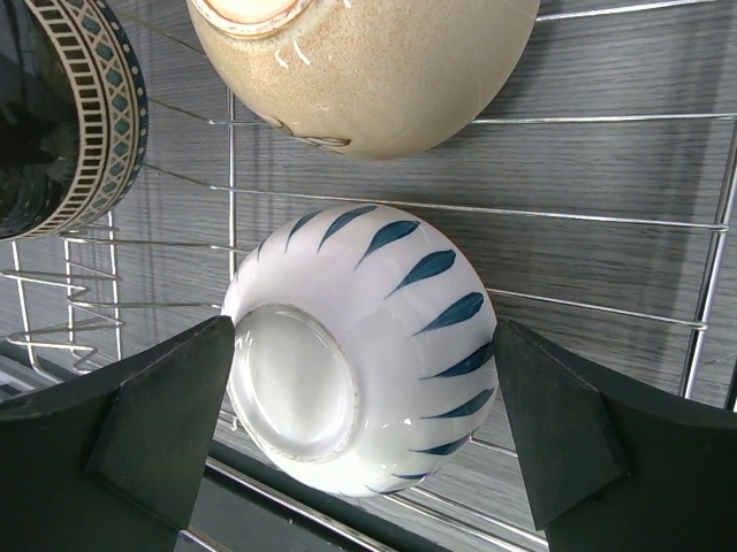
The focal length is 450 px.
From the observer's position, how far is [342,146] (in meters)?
0.144

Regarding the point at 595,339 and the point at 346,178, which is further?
the point at 346,178

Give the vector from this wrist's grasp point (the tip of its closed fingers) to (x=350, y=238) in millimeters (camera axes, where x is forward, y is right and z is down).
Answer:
(-8, -3, -29)

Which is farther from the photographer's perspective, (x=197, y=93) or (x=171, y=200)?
(x=171, y=200)

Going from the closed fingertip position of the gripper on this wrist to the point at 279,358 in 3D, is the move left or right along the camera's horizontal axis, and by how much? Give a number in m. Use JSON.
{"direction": "left", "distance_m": 0.025}

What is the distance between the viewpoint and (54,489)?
0.066 meters

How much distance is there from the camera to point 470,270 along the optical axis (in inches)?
5.99

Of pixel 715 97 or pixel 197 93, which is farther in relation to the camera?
pixel 197 93

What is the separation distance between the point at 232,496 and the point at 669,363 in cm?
27.1

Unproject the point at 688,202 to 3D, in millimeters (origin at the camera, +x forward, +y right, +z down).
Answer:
(147, 105, -24)

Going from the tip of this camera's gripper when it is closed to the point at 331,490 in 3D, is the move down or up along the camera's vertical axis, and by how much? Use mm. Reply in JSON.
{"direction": "down", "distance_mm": 53}

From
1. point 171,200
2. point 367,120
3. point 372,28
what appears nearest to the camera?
point 372,28

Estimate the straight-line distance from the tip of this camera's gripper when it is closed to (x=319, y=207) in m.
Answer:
0.093

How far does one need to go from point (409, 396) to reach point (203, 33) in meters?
0.121

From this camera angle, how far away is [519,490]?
0.194 m

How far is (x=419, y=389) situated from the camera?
132mm

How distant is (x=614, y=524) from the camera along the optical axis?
79mm

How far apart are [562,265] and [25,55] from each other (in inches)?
7.58

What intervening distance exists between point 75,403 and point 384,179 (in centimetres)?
15.4

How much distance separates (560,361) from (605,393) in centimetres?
1.9

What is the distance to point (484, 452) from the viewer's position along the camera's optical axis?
0.658 ft

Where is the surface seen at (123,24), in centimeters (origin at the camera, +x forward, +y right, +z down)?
(27.8, -15.4, -15.7)

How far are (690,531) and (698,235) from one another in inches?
4.53

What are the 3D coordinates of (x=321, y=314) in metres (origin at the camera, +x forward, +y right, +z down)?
(0.132, -0.014, 0.011)

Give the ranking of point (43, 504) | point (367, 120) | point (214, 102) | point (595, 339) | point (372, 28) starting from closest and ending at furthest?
point (43, 504)
point (372, 28)
point (367, 120)
point (595, 339)
point (214, 102)

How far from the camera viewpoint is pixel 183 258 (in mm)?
285

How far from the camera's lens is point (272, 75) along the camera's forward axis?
0.399 feet
